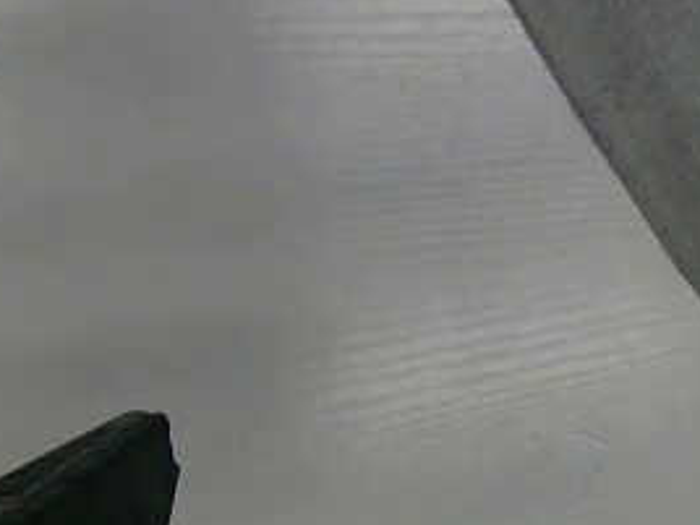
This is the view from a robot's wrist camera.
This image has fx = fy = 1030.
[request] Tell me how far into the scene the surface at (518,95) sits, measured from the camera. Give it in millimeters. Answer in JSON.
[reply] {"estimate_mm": 256}
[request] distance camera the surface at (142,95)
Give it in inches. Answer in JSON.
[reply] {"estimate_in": 9.2}
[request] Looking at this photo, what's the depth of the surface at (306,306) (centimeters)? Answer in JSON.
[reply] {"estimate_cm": 25.2}
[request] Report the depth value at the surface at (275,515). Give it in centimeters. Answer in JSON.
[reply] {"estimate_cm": 26.0}
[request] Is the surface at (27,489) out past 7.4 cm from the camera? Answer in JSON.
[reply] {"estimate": true}
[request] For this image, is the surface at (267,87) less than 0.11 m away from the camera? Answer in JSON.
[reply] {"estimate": false}
